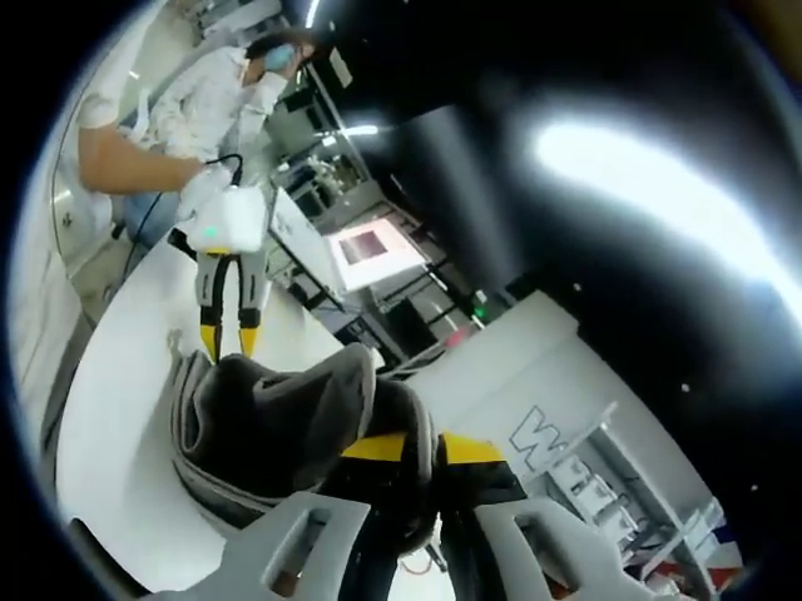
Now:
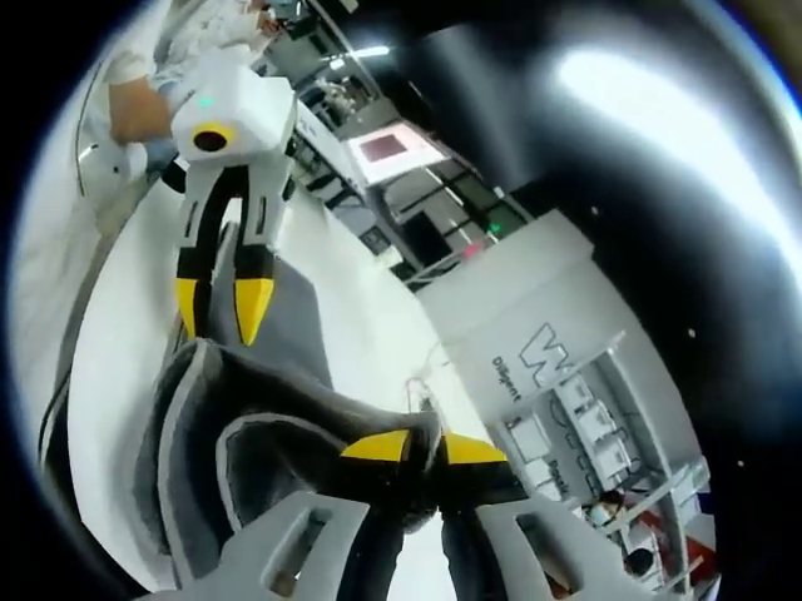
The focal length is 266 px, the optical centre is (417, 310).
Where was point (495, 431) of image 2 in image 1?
hidden
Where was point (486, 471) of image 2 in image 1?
on the gripper
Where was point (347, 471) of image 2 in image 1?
on the gripper
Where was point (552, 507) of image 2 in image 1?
on the gripper
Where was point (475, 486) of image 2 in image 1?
on the gripper
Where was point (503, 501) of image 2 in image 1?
on the gripper
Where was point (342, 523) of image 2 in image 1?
on the gripper
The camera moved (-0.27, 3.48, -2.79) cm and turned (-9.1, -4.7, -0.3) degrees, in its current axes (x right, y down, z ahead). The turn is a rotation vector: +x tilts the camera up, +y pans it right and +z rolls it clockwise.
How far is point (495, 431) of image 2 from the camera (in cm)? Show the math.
In image 1: hidden, so can't triangulate
Depth: about 245.5 cm
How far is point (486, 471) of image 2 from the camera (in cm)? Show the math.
In image 1: it moves with the camera, so can't triangulate
Depth: about 7.5 cm
